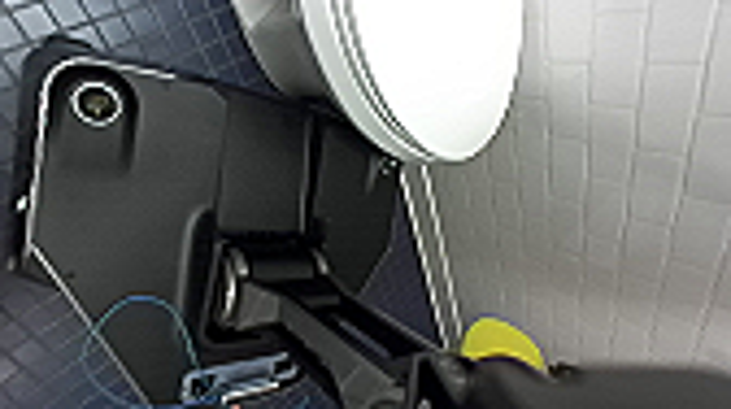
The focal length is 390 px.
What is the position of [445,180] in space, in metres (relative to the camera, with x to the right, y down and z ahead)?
(0.257, -0.104, 1.164)

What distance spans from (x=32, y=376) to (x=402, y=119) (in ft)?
2.98

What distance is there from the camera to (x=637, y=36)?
0.59 m

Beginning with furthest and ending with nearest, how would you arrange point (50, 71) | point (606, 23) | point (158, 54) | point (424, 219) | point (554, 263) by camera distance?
point (424, 219), point (554, 263), point (158, 54), point (606, 23), point (50, 71)

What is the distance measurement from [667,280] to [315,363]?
746 millimetres

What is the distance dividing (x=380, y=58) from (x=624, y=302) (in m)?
0.81

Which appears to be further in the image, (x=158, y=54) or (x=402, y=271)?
(x=402, y=271)

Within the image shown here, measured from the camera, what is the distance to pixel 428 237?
143.7 cm

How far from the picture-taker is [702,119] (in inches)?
22.86

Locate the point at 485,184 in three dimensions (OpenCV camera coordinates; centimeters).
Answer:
(33.5, -8.2, 104.3)

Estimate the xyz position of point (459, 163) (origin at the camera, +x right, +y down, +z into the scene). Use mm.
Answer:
(272, -144, 1072)

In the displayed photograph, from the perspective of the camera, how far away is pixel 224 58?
860mm

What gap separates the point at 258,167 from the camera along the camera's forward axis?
2.312ft

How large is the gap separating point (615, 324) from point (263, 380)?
2.797 ft

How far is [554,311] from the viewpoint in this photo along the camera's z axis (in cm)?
112.2

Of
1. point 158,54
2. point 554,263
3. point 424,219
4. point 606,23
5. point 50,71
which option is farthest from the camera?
point 424,219

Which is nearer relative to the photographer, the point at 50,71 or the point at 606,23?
the point at 50,71

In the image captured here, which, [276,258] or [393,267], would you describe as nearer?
[276,258]

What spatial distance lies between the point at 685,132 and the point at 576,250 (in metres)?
0.38

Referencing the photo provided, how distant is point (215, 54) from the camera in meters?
0.85

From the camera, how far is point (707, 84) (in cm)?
55.1

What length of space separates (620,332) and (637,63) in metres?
0.68

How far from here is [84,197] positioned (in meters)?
0.52
